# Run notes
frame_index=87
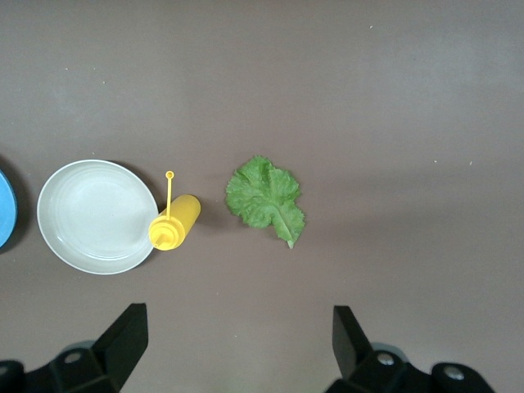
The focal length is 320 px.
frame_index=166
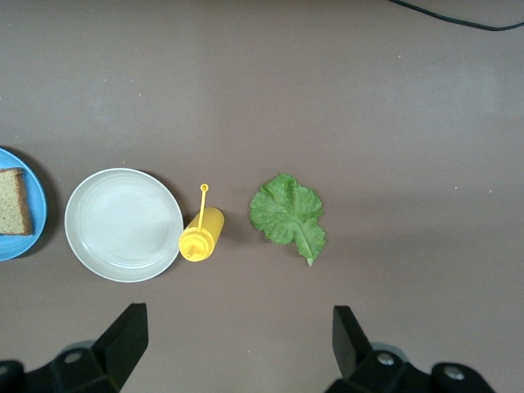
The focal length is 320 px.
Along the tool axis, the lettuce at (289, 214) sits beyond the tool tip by 385 mm.
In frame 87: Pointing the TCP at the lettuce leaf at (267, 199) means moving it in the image up.
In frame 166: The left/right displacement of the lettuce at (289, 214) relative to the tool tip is 57 mm right.
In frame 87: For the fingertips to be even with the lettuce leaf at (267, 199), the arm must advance 379 mm.
